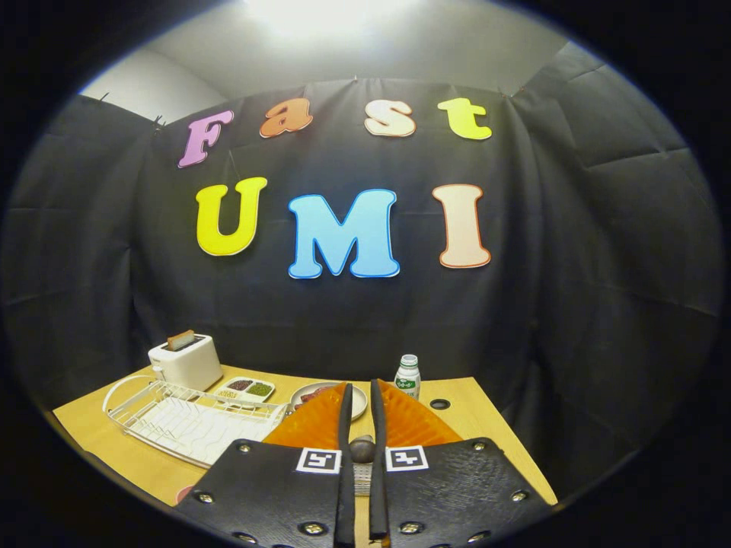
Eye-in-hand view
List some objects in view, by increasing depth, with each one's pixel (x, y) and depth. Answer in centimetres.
1. white bottle: [407, 379], 46.5 cm
2. bread slice: [174, 342], 51.4 cm
3. white toaster: [196, 365], 53.3 cm
4. divided food tray: [242, 389], 57.8 cm
5. yellow letter: [461, 114], 65.3 cm
6. orange letter: [387, 118], 67.7 cm
7. orange letter: [464, 249], 68.4 cm
8. orange letter: [292, 115], 69.3 cm
9. purple letter: [204, 132], 69.9 cm
10. blue letter: [366, 224], 70.2 cm
11. yellow letter: [209, 237], 72.9 cm

